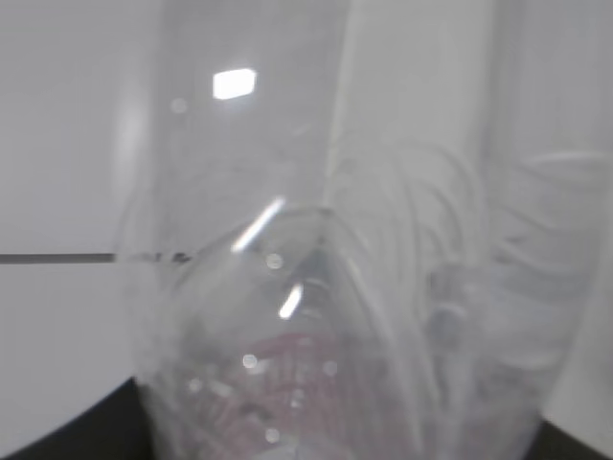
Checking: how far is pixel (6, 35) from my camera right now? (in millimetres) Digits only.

361

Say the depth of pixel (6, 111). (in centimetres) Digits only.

36.8

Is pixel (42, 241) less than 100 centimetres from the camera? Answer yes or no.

Yes

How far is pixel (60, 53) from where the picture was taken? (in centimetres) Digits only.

36.7

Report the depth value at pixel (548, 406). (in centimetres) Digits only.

27.8

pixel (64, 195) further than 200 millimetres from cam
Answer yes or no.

Yes

